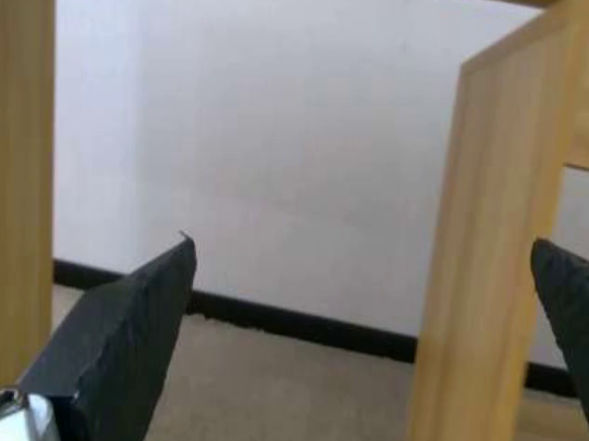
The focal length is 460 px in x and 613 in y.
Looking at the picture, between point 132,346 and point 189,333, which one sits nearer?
point 132,346

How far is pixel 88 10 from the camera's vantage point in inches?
42.43

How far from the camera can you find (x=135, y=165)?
3.630 ft

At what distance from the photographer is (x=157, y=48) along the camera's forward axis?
3.484 feet

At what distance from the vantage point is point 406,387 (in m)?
0.900

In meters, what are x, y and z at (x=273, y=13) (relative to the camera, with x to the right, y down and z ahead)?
(-0.041, -0.333, 1.012)

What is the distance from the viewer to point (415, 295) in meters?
1.033

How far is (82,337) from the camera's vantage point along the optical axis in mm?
88

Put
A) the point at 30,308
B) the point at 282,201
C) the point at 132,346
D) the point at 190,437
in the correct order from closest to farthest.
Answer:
the point at 132,346
the point at 190,437
the point at 30,308
the point at 282,201

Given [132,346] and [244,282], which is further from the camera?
[244,282]

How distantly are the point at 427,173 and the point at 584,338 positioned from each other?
0.937m

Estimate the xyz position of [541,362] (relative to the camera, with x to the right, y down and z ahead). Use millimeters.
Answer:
(579, 248, 1005)

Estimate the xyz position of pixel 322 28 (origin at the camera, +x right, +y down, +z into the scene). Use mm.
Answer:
(63, -309, 1000)

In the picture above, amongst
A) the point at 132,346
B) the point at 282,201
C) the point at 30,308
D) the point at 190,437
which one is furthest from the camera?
the point at 282,201

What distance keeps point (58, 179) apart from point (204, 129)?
0.384 metres

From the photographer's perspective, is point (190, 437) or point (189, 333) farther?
point (189, 333)

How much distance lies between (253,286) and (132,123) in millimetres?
397

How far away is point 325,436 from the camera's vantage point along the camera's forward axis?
2.379ft

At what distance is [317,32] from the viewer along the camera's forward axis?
3.289 feet

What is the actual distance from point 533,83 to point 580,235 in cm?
73.6

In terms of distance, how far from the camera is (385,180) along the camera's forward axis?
101.7cm

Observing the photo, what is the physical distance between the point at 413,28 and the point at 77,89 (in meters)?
0.772

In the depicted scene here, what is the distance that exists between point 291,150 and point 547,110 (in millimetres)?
731
